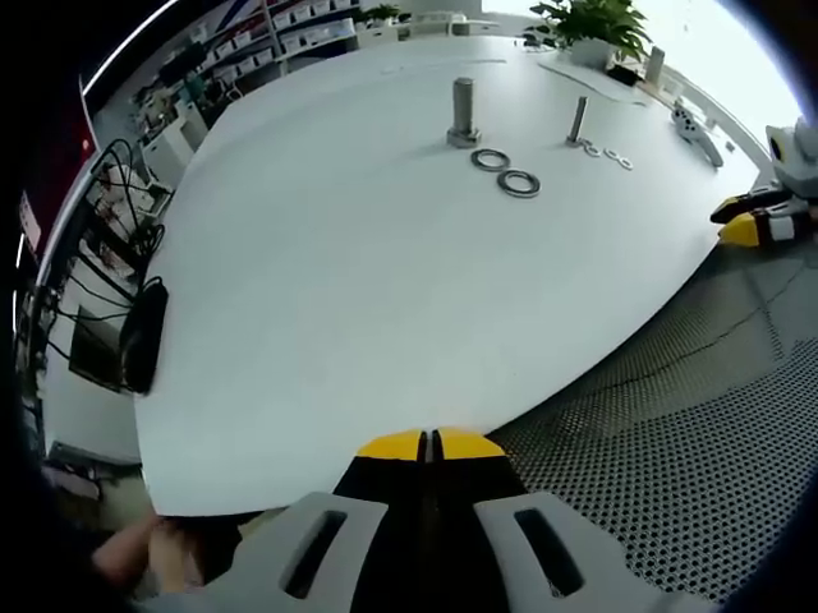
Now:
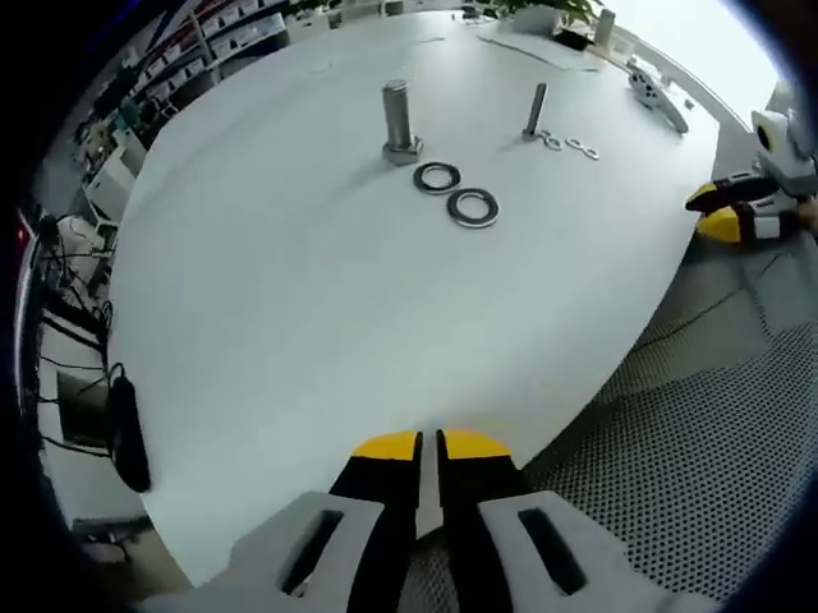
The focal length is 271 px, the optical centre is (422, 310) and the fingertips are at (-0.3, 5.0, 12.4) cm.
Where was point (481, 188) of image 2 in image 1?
[526, 172]
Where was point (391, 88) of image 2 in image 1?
[461, 83]
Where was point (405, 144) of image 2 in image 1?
[467, 132]
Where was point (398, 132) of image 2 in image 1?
[462, 120]
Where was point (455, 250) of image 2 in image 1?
[500, 212]
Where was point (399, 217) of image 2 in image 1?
[452, 186]
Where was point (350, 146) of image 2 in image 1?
[417, 130]
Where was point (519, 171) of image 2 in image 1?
[560, 167]
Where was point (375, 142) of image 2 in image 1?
[439, 128]
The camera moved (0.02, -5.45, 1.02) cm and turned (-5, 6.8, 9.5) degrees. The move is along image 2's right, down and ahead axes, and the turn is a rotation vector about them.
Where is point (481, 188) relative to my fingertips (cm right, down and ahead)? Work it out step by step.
In image 1: (526, 172)
Lens distortion: too large to triangulate
Estimated depth ≈ 18.3 cm
Right of the camera ≈ 4.3 cm
Down from the camera ≈ -9.1 cm
From the fingertips = (right, down, depth) − fingertips = (4.3, -9.1, 18.3) − (-0.3, 5.0, 12.4) = (4.6, -14.1, 5.9) cm
If I closed now, would that point be between the fingertips? no
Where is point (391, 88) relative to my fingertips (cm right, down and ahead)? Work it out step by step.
In image 1: (461, 83)
Lens distortion: too large to triangulate
Estimated depth ≈ 13.4 cm
Right of the camera ≈ -2.1 cm
Down from the camera ≈ -14.8 cm
From the fingertips = (right, down, depth) − fingertips = (-2.1, -14.8, 13.4) − (-0.3, 5.0, 12.4) = (-1.8, -19.8, 1.0) cm
If I closed now, would that point be between the fingertips? no
